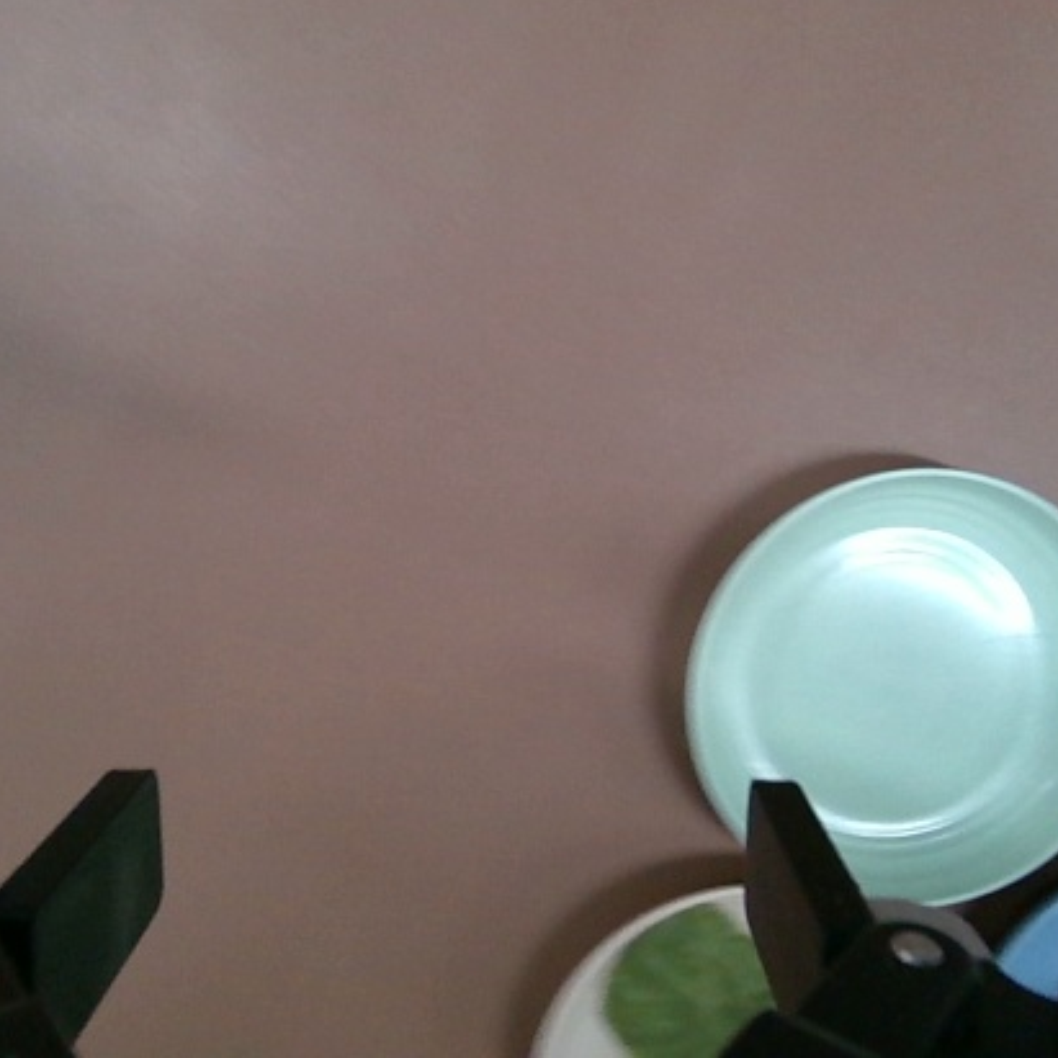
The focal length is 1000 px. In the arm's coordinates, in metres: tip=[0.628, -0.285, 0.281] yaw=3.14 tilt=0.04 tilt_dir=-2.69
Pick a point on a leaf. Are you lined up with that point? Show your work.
Leaf: pixel (691, 987)
Going straight down, the gripper lands at: (475, 545)
Gap right in the image ≈ 0.093 m
Gap up in the image ≈ -0.201 m
Image right, in the arm's axes = (cos(yaw), sin(yaw)) = (cos(3.14), sin(3.14)) = (-1.000, 0.002)
Image up, in the arm's axes = (-sin(yaw), cos(yaw)) = (-0.002, -1.000)
Move = gap right × image right + gap up × image up = 0.093 × (-1.000, 0.002) + (-0.201) × (-0.002, -1.000) = (-0.093, 0.201) m
New position = tip + move = (0.628, -0.285) + (-0.093, 0.201) = (0.535, -0.084) m
Distance to move = √((-0.093)² + 0.201²) = 0.221 m
Lined up (within 0.02 m)? 0.221 ≥ 0.02, so no
